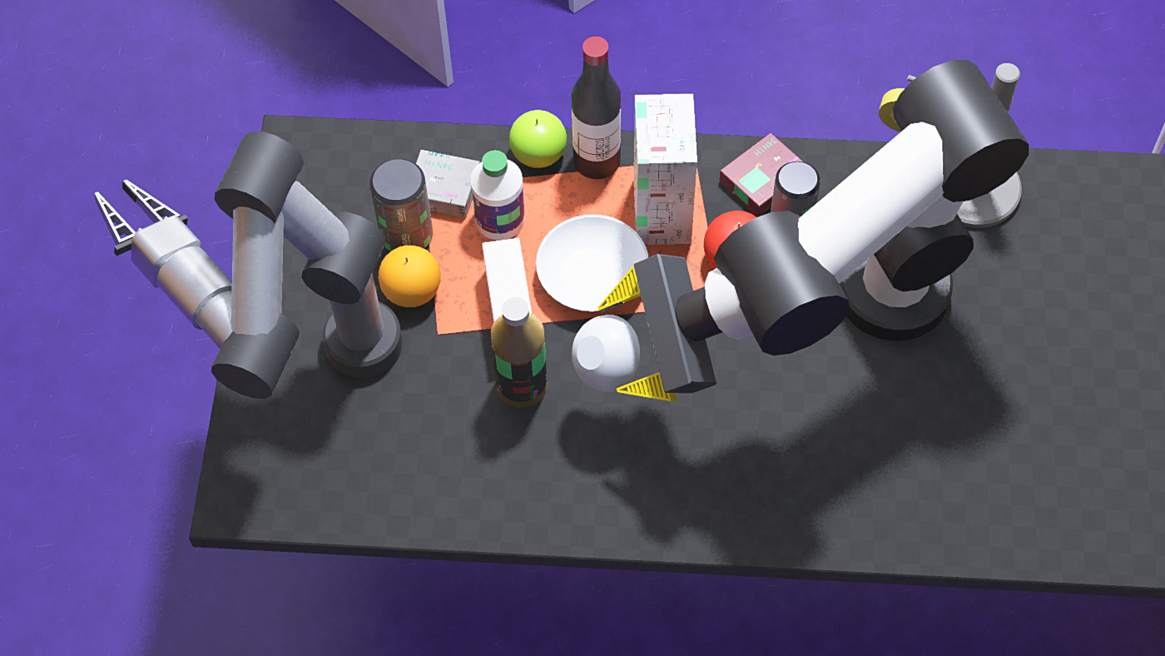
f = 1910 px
Looking through the camera, the box seen at (664,168) is about 7.3 ft away.
Ranking pixel (1039,72) and the bowl seen at (606,353) by depth, the farther comes out as pixel (1039,72).
The bottle seen at (498,196) has a depth from the camera of 7.5 ft.
